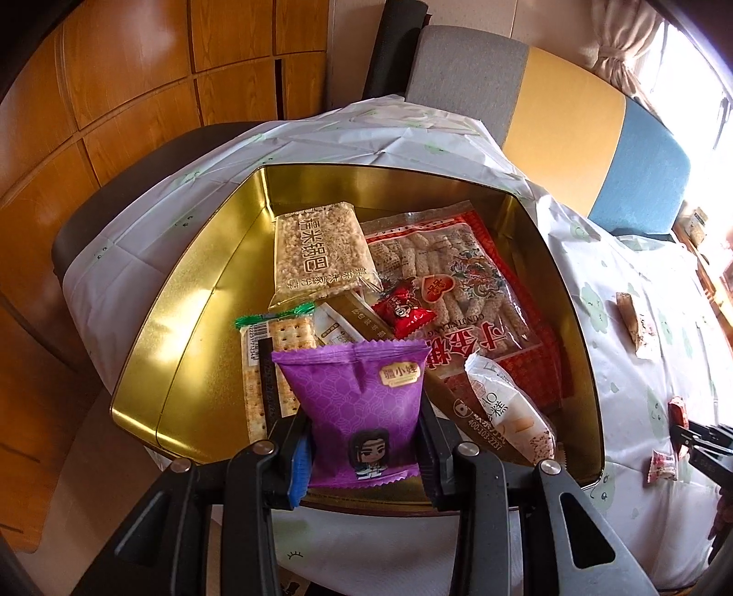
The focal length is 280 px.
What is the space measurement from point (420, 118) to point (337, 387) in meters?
0.721

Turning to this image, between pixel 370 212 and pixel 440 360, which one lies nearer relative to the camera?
pixel 440 360

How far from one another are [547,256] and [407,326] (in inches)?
5.24

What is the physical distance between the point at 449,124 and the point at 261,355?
687mm

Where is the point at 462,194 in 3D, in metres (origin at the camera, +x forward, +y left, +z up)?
(0.258, -0.102, 0.129)

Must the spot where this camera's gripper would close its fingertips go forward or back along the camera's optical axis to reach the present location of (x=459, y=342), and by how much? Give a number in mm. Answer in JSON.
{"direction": "forward", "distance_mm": 49}

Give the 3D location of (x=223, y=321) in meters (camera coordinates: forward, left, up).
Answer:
(0.201, 0.109, -0.001)

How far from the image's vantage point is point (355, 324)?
192mm

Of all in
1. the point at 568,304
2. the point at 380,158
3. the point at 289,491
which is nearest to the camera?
the point at 289,491

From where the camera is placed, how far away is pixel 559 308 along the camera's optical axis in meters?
0.170

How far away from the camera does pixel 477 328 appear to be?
0.182m

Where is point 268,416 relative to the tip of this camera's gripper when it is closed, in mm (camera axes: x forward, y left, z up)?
(13, 52, -18)

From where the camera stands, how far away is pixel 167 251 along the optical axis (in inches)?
9.77

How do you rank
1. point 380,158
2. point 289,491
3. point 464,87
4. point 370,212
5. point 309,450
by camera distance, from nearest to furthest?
point 289,491, point 309,450, point 370,212, point 380,158, point 464,87

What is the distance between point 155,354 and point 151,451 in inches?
2.72

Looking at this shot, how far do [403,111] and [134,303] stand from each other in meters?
0.735

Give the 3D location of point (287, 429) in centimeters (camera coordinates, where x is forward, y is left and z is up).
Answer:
(8.6, 2.5, -3.6)

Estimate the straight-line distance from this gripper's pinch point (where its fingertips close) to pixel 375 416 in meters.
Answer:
0.044

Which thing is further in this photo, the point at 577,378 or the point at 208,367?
the point at 208,367

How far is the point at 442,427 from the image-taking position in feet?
0.288

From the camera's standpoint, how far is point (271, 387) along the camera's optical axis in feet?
0.505

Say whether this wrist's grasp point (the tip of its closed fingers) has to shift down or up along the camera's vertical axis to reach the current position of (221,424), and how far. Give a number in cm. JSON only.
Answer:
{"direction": "down", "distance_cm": 3.3}

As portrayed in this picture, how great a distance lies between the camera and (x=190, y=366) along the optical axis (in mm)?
176

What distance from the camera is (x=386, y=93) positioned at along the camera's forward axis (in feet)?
2.691

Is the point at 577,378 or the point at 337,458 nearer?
the point at 337,458

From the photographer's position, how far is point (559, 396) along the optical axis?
0.151 meters

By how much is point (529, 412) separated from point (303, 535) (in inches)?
5.65
